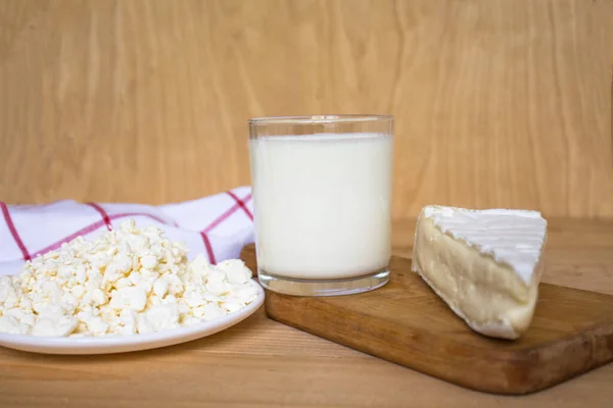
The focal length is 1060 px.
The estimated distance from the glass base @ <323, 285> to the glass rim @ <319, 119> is 88 millimetres.
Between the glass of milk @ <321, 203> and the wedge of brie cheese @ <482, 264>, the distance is 99 millimetres.
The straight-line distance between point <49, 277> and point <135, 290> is 51 millimetres.
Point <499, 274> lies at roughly 486 millimetres from the camera.
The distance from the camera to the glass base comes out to 562 millimetres.
